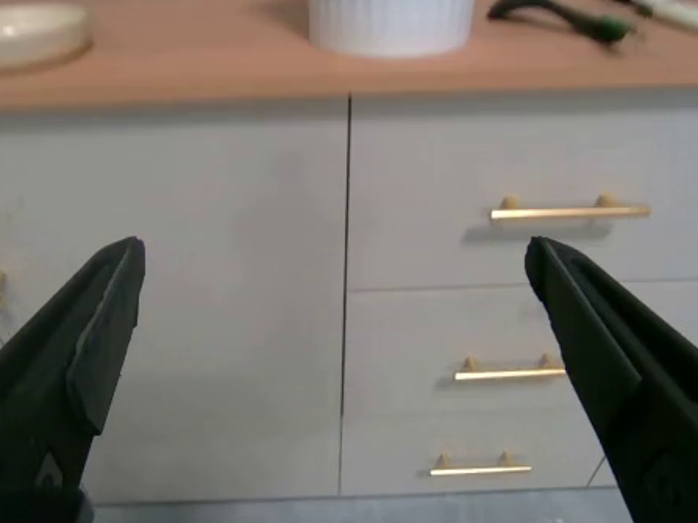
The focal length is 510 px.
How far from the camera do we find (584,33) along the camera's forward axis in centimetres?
41.1

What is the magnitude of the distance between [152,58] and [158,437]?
0.43 meters

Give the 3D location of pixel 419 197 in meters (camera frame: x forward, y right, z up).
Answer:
(0.410, 0.054, 0.050)

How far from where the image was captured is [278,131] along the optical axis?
0.36 metres

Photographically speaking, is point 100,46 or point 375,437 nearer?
point 100,46

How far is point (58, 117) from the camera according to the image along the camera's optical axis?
339 mm

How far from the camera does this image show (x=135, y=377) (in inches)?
20.28

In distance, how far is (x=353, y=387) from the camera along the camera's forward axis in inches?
21.54

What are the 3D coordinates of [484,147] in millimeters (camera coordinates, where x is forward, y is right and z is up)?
(390, 99, 84)

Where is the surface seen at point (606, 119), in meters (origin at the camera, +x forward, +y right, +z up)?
(0.386, 0.184, 0.103)

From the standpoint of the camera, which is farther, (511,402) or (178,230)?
(511,402)

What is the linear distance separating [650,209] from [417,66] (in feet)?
0.74

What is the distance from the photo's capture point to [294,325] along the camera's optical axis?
484 millimetres

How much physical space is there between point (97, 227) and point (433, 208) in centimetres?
27.3

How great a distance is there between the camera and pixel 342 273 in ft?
1.48

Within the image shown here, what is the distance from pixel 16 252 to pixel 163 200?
14.3 centimetres

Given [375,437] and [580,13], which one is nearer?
[580,13]

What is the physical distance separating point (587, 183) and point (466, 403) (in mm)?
278

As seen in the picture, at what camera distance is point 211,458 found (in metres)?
0.62

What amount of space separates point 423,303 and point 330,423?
0.20 m

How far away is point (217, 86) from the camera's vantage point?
32.3 cm
